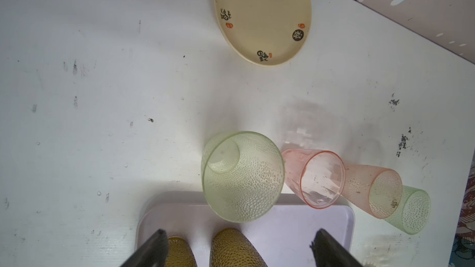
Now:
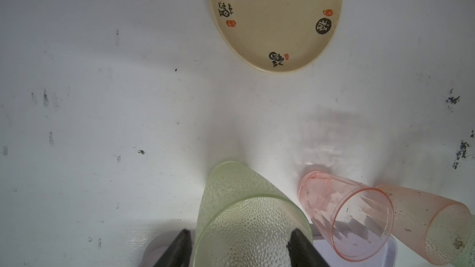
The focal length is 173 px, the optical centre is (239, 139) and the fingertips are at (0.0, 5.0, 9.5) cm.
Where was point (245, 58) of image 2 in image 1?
[239, 52]
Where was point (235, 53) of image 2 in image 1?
[231, 47]
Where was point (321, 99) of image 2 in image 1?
[296, 91]
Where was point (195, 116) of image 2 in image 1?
[197, 95]
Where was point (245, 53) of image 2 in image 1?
[239, 48]
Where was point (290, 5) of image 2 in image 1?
[273, 17]
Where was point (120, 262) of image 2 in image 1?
[123, 216]
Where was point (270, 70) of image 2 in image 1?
[258, 63]
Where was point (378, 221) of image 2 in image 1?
[335, 182]
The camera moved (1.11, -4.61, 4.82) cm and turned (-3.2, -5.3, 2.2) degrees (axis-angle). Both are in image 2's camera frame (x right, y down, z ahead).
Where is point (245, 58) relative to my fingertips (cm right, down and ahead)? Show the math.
Match in image 1: (239, 52)
Lens distortion: small, but non-square pixels can throw off triangulation
Depth ≈ 18.6 cm
Right of the camera ≈ 0.6 cm
Down from the camera ≈ -8.1 cm
Offset = (right, down, depth) - fingertips = (0.6, -8.1, 18.6) - (0.0, 5.0, 9.5) = (0.6, -13.1, 9.1) cm
Between the fingers? no
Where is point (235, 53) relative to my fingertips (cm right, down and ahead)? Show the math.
Match in image 1: (231, 47)
Lens distortion: small, but non-square pixels can throw off triangulation
Depth ≈ 18.2 cm
Right of the camera ≈ -0.4 cm
Down from the camera ≈ -8.5 cm
Offset = (right, down, depth) - fingertips = (-0.4, -8.5, 18.2) - (0.0, 5.0, 9.5) = (-0.4, -13.5, 8.7) cm
Between the fingers? no
